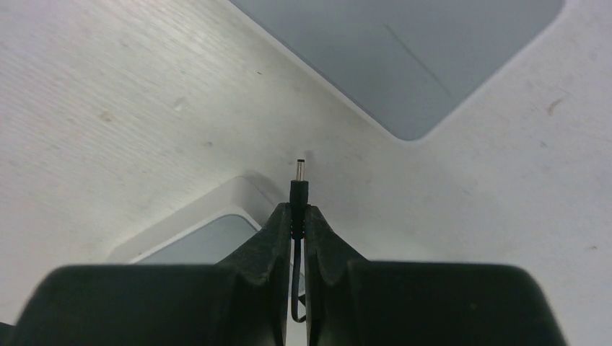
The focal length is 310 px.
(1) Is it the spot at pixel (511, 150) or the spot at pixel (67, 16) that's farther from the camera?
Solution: the spot at pixel (511, 150)
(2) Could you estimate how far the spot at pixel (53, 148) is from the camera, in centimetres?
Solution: 13.9 cm
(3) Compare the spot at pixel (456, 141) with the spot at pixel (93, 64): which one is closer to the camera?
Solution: the spot at pixel (93, 64)
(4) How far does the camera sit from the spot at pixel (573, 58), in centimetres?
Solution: 12.4 cm
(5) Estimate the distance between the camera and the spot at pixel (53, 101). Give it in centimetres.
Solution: 12.7 cm
